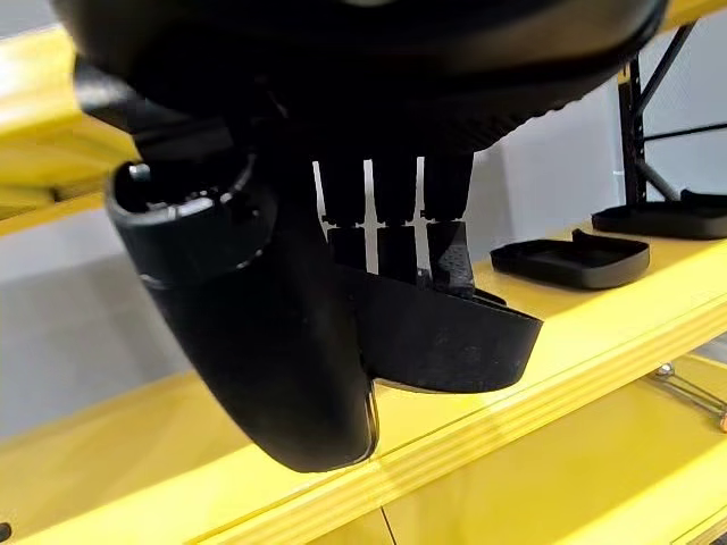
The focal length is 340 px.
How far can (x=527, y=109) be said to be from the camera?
57 millimetres

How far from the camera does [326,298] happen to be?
72mm

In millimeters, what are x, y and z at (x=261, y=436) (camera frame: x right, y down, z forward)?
(-24, 36, 79)

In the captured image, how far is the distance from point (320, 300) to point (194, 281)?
0.078 feet

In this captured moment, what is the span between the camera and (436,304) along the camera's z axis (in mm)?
95

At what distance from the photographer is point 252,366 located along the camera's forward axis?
0.221 feet

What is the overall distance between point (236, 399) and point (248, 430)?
0.039ft

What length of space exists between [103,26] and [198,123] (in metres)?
0.015

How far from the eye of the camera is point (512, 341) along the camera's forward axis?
11.2 centimetres

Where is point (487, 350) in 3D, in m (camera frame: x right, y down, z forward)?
(0.038, 0.021, 0.106)

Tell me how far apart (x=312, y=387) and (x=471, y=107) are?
6.1cm

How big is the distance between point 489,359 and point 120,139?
0.829 feet

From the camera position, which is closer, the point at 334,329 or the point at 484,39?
the point at 484,39

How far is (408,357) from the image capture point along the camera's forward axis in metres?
0.095

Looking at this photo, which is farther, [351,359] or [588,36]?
[351,359]

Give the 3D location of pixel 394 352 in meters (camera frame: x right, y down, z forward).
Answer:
(0.008, 0.019, 0.092)

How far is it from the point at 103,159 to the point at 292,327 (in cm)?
26.9

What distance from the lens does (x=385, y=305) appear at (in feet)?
0.289

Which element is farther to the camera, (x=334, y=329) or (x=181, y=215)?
(x=334, y=329)

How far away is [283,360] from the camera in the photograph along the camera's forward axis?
0.068 meters

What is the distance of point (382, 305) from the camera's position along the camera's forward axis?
0.287 feet
